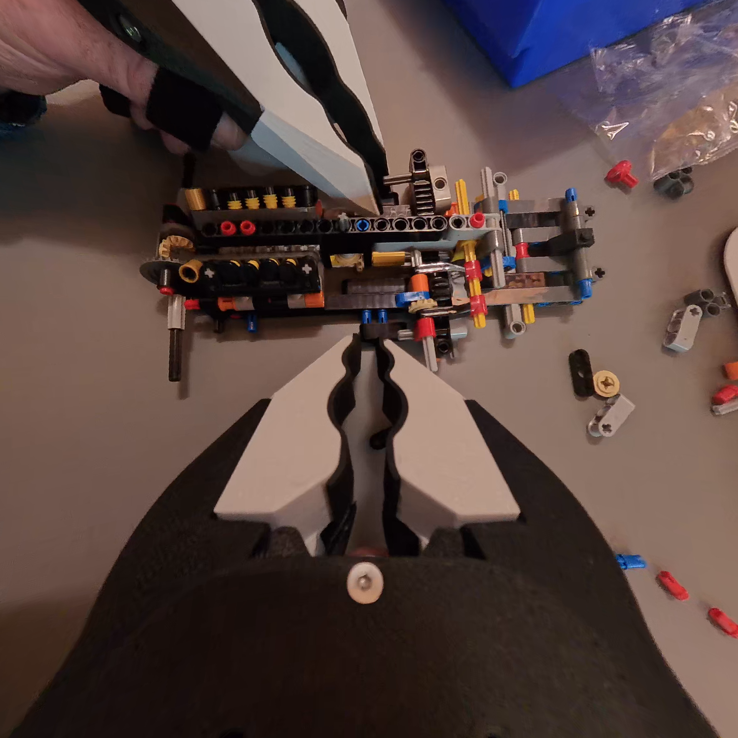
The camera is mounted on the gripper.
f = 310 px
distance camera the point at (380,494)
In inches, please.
5.6 inches or so.

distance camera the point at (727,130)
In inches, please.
6.7 inches or so.

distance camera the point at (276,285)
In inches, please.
5.4 inches or so.

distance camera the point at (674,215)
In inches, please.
6.8 inches or so.

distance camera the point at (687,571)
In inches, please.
5.4 inches or so.

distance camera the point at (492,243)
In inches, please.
5.3 inches or so.

